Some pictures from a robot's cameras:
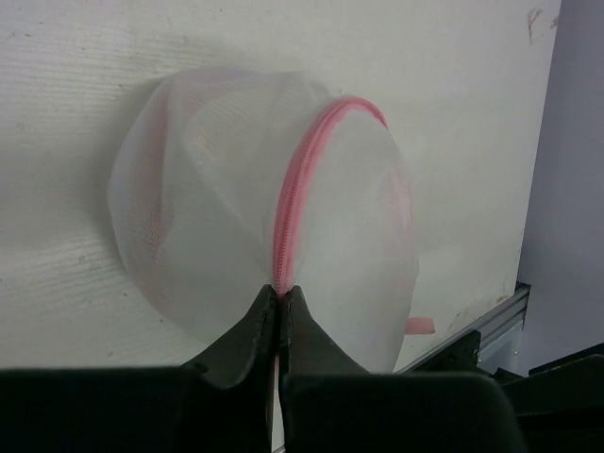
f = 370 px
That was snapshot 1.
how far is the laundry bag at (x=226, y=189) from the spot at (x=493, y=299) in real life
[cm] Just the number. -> 54.8
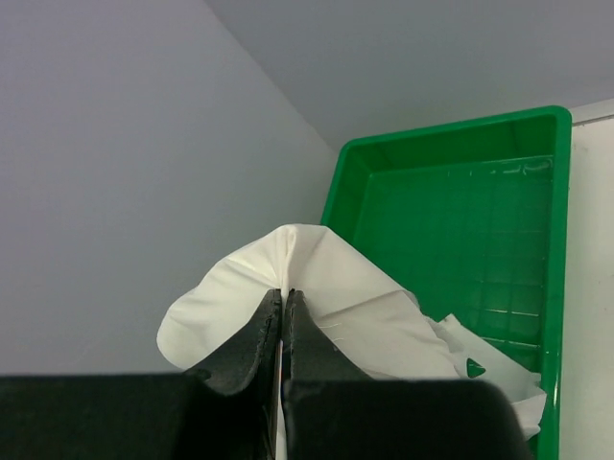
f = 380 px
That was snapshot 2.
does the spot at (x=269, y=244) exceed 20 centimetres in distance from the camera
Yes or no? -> No.
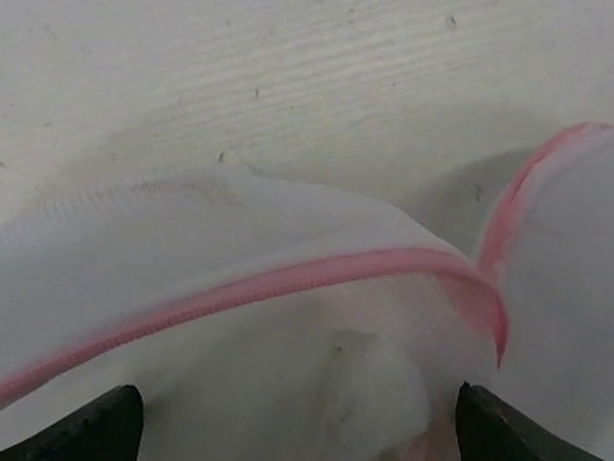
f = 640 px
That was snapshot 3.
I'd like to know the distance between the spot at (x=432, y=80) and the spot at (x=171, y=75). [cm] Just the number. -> 9.7
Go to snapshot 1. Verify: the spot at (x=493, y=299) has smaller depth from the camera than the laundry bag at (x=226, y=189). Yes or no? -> No.
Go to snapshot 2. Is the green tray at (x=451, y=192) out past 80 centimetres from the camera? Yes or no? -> No.
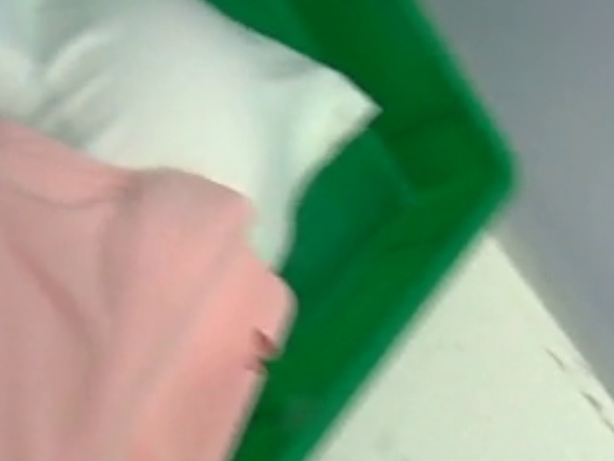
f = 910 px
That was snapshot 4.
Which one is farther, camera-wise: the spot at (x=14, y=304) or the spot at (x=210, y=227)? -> spot at (x=210, y=227)
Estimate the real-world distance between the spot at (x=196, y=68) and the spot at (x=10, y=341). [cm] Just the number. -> 14.4
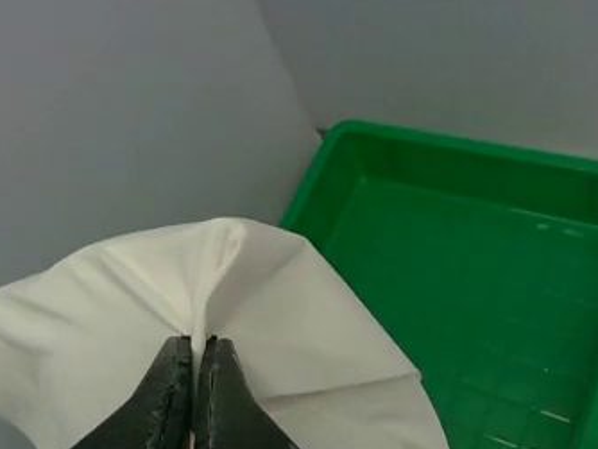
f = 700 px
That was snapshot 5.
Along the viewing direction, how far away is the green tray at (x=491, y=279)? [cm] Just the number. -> 51.6
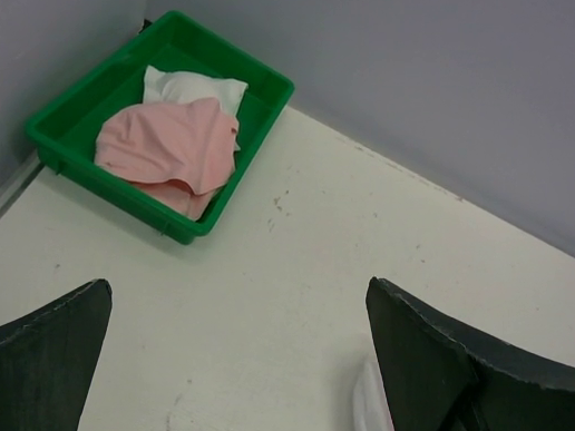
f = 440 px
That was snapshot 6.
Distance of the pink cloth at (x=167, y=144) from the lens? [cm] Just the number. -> 53.5
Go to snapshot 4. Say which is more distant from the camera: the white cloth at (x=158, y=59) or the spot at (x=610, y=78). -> spot at (x=610, y=78)
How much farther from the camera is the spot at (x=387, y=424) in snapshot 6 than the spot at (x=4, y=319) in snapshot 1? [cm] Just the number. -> 27.9
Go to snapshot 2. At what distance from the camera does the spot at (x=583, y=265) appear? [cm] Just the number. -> 32.9
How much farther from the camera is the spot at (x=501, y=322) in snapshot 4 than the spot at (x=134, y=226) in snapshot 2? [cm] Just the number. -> 20.7
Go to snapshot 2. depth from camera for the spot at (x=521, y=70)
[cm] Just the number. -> 38.0
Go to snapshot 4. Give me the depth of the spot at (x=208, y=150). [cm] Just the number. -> 35.5
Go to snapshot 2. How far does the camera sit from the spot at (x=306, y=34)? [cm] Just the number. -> 39.5
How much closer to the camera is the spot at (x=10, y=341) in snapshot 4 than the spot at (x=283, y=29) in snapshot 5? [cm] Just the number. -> 29.1
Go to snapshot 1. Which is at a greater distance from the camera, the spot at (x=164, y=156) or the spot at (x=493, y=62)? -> spot at (x=493, y=62)
